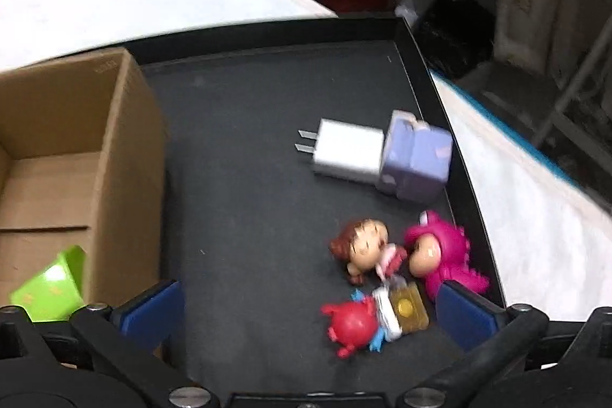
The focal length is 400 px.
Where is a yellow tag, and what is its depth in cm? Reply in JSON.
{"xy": [410, 308], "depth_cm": 22.8}
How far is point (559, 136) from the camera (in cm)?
71.1
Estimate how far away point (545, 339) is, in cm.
7.5
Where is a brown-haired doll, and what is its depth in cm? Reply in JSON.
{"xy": [359, 249], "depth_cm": 23.9}
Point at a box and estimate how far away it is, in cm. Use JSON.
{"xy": [30, 176], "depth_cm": 27.3}
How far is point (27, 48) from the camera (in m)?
0.390
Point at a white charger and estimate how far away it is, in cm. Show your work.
Pixel: (343, 152)
Edge pixels: (334, 176), (344, 123)
Span in pixels = √((344 - 334)² + (176 - 123)²) = 54 px
Real span ≈ 4.0 cm
Depth = focal length · real span / span in pixels = 400 · 4.0 / 54 = 29.6 cm
